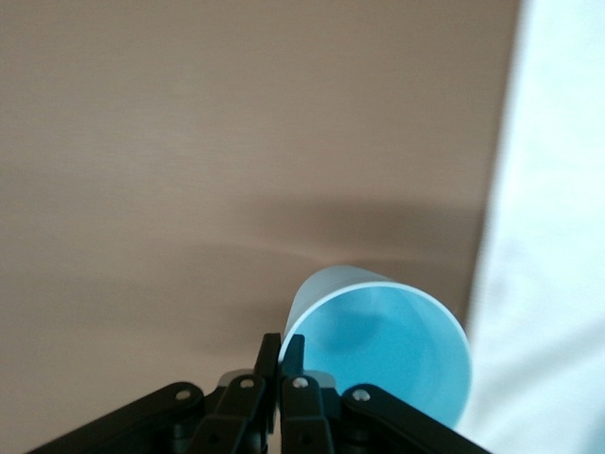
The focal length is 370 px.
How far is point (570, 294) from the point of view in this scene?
0.26 m

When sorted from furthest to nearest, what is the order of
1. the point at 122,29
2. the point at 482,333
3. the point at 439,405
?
the point at 482,333, the point at 122,29, the point at 439,405

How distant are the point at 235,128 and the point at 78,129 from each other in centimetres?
10.4

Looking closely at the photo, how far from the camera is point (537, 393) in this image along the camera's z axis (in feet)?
0.86

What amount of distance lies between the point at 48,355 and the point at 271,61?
254 mm

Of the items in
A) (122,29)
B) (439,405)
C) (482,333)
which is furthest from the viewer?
(482,333)

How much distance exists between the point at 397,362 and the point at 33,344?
0.25 metres

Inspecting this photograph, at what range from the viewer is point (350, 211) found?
9.76 inches

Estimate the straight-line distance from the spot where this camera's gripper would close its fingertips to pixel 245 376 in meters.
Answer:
0.05

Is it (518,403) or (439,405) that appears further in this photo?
(518,403)

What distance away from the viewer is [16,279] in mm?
250

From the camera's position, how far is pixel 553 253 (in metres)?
0.25

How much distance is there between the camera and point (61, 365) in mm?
257

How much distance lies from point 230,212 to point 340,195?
0.247 feet

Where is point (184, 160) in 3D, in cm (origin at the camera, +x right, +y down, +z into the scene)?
(-8.0, -4.7, 24.3)

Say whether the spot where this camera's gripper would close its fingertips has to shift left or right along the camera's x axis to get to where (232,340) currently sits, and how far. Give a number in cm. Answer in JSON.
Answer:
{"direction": "left", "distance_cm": 4.1}

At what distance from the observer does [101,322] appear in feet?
0.83

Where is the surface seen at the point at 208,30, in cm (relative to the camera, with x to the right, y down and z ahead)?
(-6.2, -12.9, 23.4)

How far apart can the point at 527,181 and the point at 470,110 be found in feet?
0.20

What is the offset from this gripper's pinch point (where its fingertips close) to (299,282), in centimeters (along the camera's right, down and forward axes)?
(0.6, -2.7, 8.8)

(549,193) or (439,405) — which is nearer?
(439,405)

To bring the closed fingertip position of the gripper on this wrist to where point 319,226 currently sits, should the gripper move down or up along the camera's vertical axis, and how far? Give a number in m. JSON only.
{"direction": "up", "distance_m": 0.065}

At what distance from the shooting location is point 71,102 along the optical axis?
23.8 centimetres

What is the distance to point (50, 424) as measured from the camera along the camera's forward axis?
0.26 metres

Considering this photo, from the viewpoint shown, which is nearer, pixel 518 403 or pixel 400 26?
pixel 400 26

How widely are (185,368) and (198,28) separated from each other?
0.751 feet

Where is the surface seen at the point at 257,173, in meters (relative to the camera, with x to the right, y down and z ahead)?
(-0.032, -0.038, 0.244)
